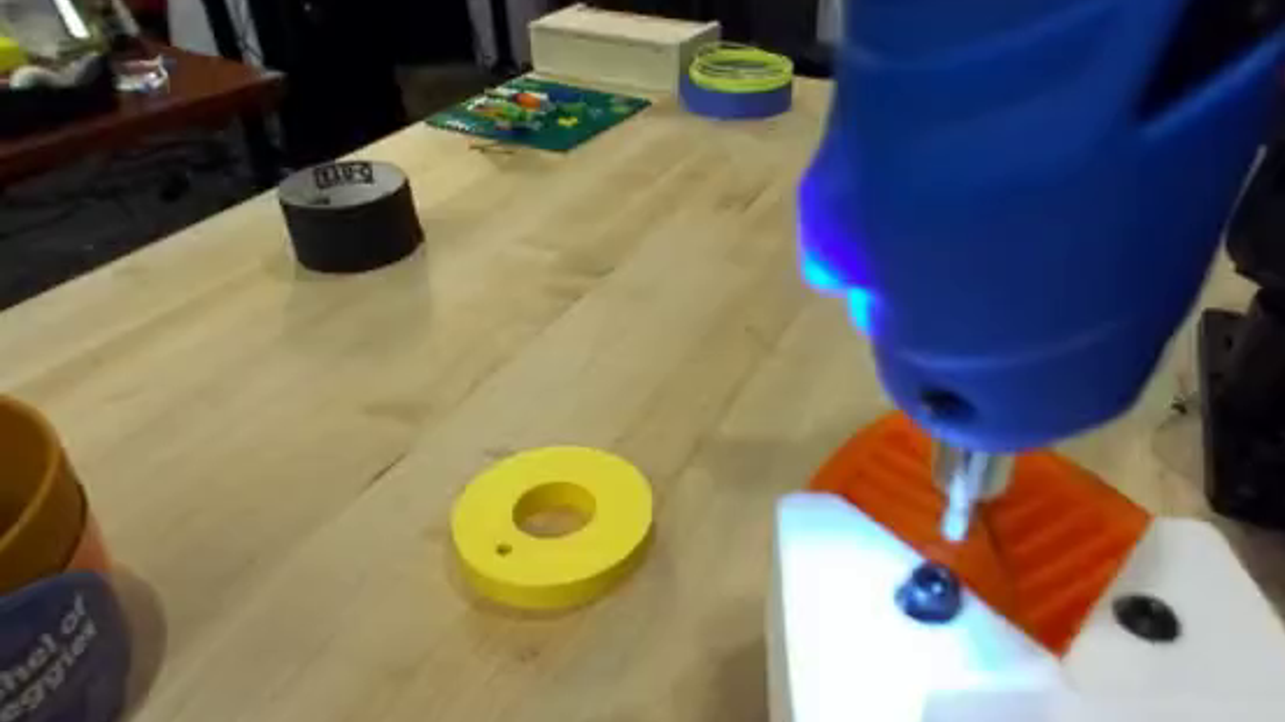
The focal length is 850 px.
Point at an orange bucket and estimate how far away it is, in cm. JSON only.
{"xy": [36, 604], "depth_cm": 26.1}
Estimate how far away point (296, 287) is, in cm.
57.2
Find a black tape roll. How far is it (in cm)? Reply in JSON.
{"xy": [352, 213], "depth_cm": 57.1}
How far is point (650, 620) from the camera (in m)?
0.354
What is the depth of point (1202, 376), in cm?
50.2
